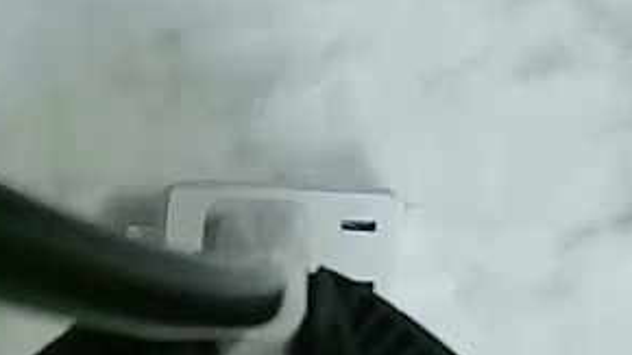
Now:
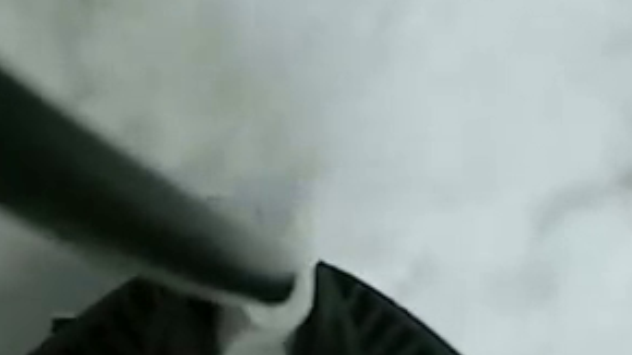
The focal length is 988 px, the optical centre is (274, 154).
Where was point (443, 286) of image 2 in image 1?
[496, 288]
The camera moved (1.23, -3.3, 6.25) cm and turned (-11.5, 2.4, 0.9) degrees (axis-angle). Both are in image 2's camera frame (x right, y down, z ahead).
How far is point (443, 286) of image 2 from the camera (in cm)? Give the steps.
In image 1: (496, 288)
Lens distortion: small
With the camera's turn undone = (496, 288) rotated by (11.5, -2.4, -0.9) degrees = (452, 85)
Shift in y = 85 − 286 = -201 px
Pixels from centre = 85 − 154 = -69 px
Depth = (focal length × move down − pixels from centre × move ahead) ÷ shift = (988 × (-3.3) − (-69) × 6.25) ÷ (-201) = (-3260.4 − (-431.25)) ÷ (-201) = -2829.15 ÷ (-201) = 14.1 cm
